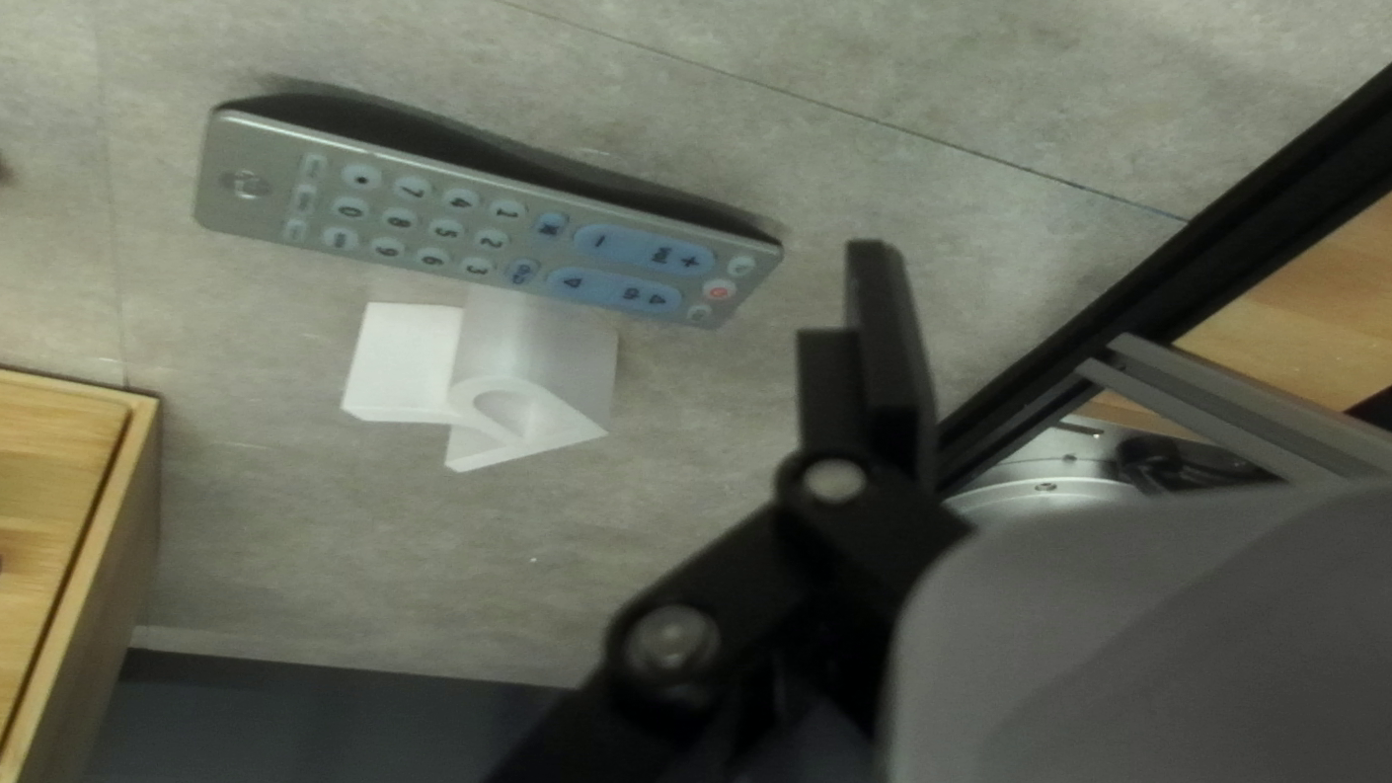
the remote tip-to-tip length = 149 mm
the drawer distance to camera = 369 mm
